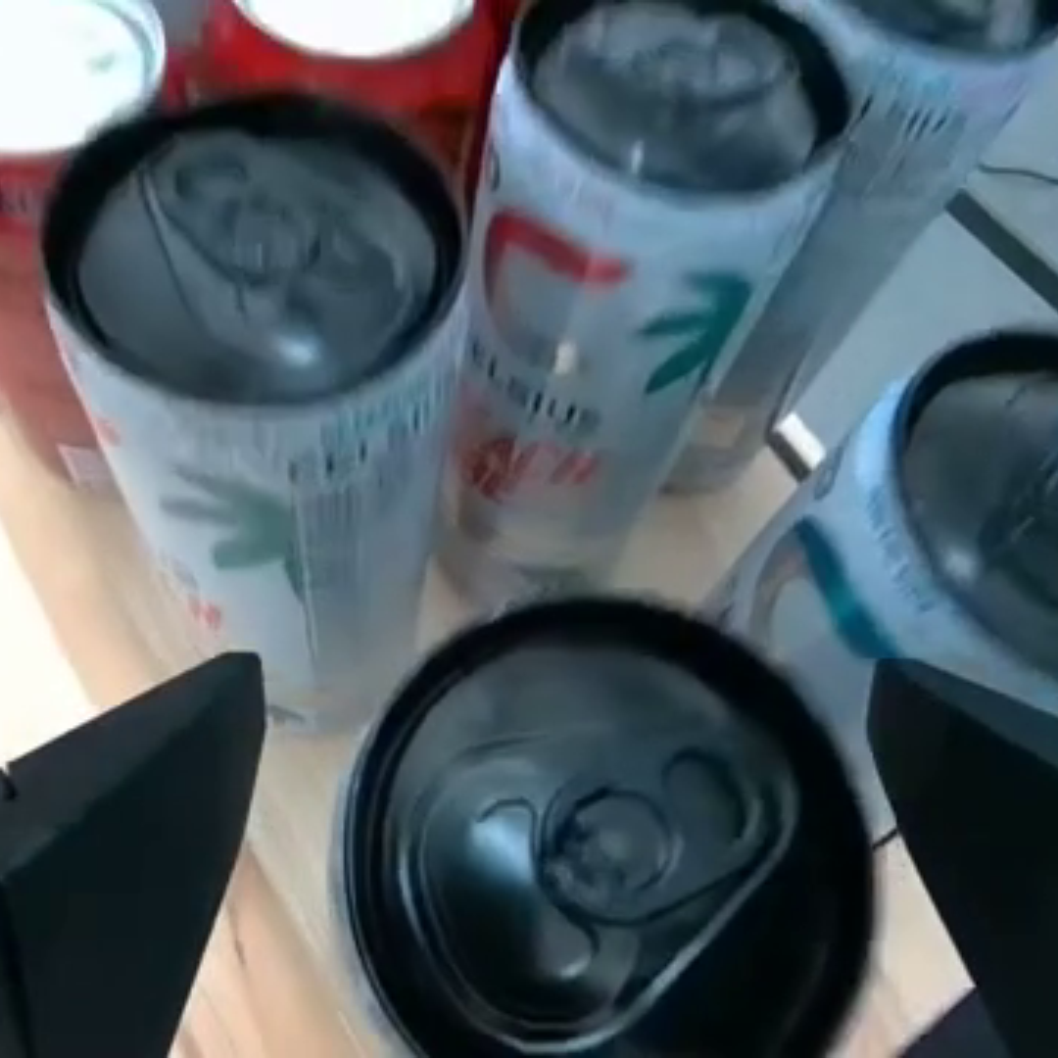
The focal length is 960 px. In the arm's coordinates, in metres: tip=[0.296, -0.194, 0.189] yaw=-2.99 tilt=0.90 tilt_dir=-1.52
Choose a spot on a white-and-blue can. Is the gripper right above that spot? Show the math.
White-and-blue can: pixel (606, 839)
Where the gripper would land: (534, 766)
Offset right in the picture ≈ 0.010 m
Offset up in the picture ≈ -0.010 m
Picture right, in the arm's axes = (cos(yaw), sin(yaw)) = (cos(-2.99), sin(-2.99)) = (-0.989, -0.151)
Picture up, in the arm's axes = (-sin(yaw), cos(yaw)) = (0.151, -0.989)
Move = offset right · picture right + offset up · picture up = 0.010 · (-0.989, -0.151) + (-0.010) · (0.151, -0.989) = (-0.011, 0.008) m
Target = tip + move = (0.296, -0.194) + (-0.011, 0.008) = (0.285, -0.186) m
Distance to move = √((-0.011)² + 0.008²) = 0.014 m
Lined up (within 0.02 m)? 0.014 < 0.02, so yes
